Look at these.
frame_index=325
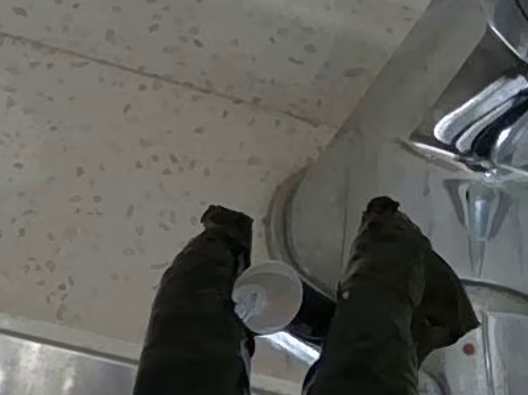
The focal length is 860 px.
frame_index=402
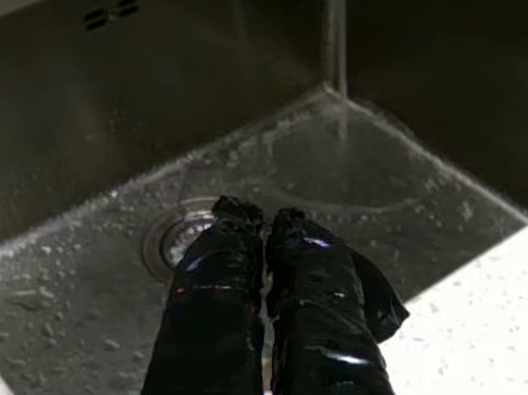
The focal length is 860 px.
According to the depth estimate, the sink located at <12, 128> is 27 inches from the camera.
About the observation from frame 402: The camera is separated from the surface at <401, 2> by 31 inches.
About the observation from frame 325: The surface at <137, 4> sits 9 inches from the camera.
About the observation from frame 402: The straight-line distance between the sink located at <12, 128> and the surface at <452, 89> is 15 inches.
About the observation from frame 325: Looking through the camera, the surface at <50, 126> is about 9 inches away.
